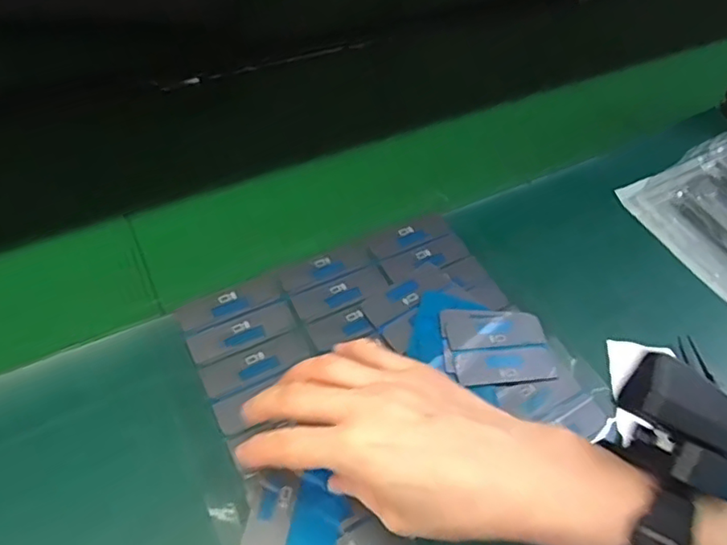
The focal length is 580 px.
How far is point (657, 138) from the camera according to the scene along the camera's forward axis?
23.32 inches

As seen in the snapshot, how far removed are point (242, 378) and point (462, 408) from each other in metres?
0.167

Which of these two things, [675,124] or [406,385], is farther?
[675,124]

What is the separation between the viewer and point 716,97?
591 millimetres

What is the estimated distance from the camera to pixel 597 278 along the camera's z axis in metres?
0.453

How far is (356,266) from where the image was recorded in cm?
44.8

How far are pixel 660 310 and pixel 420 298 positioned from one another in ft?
0.603

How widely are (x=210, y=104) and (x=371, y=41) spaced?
0.352 metres

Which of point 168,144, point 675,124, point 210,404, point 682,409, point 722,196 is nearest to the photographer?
point 682,409

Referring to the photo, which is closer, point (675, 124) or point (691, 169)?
point (691, 169)

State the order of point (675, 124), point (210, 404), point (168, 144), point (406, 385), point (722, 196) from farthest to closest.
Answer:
point (168, 144)
point (675, 124)
point (722, 196)
point (210, 404)
point (406, 385)

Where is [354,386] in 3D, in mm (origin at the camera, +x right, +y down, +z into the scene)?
(-4, 56, 294)

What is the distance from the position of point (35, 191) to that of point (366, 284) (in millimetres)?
523

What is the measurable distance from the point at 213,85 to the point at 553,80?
22.25 inches

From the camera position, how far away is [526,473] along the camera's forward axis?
0.255m

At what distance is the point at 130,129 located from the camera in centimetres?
77.6

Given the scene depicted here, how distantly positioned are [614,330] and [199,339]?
29.5 centimetres

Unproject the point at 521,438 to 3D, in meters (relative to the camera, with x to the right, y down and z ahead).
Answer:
(0.071, 0.074, 0.265)

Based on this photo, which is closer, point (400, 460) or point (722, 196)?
point (400, 460)

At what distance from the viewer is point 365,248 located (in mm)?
462

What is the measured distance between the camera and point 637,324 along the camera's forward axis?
428 millimetres

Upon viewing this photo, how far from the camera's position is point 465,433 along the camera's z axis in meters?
0.265

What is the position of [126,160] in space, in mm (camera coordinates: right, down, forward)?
(-315, -151, 783)
